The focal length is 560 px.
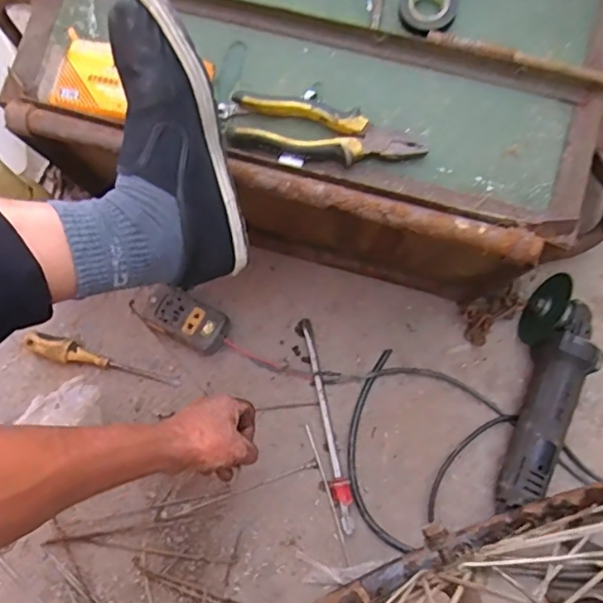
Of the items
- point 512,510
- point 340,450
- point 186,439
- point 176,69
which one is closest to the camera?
point 176,69

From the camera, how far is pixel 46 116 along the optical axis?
0.559m

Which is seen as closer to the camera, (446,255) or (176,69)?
(176,69)

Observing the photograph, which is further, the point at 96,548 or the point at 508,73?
the point at 96,548

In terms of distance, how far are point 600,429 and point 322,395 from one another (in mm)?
371

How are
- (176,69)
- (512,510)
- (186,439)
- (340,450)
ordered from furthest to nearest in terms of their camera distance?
(340,450) → (512,510) → (186,439) → (176,69)

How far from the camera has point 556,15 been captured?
579 mm

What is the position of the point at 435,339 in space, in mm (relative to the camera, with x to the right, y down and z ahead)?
(186, 52, 775)

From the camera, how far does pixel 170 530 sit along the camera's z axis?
0.694 metres

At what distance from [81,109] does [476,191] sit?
405 millimetres

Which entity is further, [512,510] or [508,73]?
[512,510]

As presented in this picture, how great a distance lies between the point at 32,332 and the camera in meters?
0.747

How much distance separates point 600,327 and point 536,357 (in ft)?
0.422

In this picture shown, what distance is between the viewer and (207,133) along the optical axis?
464 mm

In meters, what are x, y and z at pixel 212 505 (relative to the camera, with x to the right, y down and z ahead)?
(-0.112, 0.257, 0.704)

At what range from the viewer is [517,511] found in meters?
0.648

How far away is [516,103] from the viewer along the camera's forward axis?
1.842 ft

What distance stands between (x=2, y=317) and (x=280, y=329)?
17.03 inches

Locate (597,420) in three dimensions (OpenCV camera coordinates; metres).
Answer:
(0.395, 0.159, 0.746)

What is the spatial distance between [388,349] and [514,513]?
0.823ft

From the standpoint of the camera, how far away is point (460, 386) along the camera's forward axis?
2.479 ft

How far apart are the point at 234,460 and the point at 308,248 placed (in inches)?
13.17

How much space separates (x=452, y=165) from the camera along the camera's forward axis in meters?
0.554
